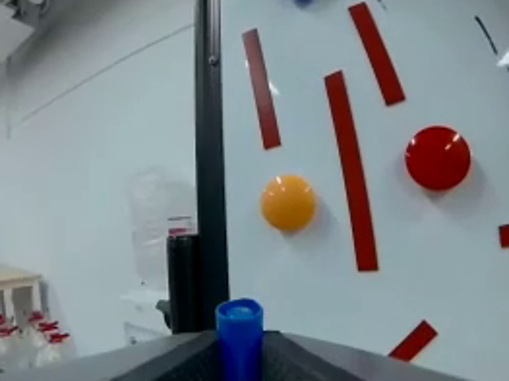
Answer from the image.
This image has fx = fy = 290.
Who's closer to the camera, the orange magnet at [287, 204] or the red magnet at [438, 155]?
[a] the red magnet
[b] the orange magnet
a
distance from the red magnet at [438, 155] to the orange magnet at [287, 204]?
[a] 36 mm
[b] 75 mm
b
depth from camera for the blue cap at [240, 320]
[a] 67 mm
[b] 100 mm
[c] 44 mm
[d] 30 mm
b
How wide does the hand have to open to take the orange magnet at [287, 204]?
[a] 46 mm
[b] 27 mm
b
